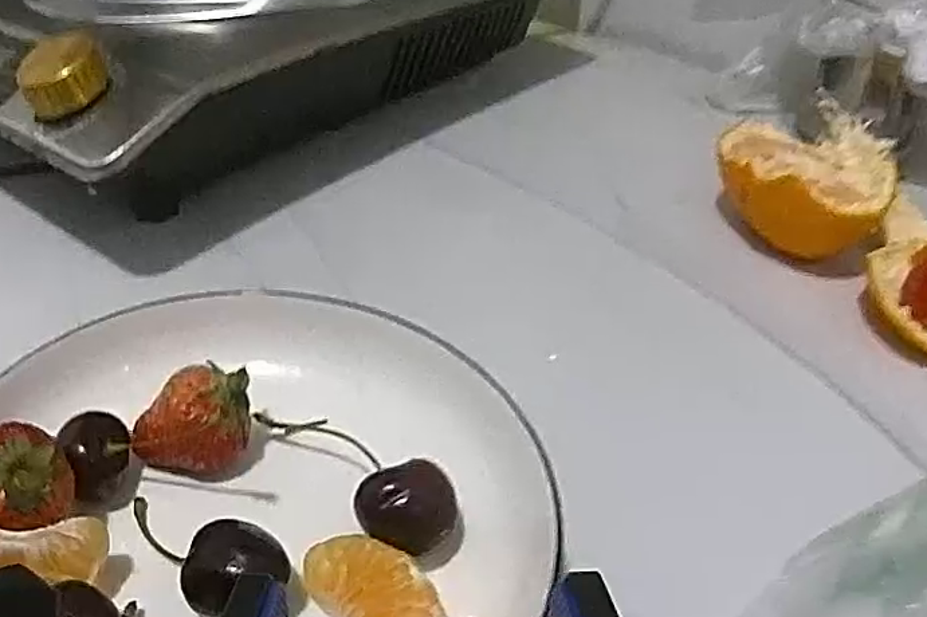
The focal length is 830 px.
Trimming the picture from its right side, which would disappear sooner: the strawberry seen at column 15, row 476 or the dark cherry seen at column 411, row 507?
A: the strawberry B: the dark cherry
B: the dark cherry
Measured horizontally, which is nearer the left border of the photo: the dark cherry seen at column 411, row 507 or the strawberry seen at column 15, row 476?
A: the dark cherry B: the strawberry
B: the strawberry
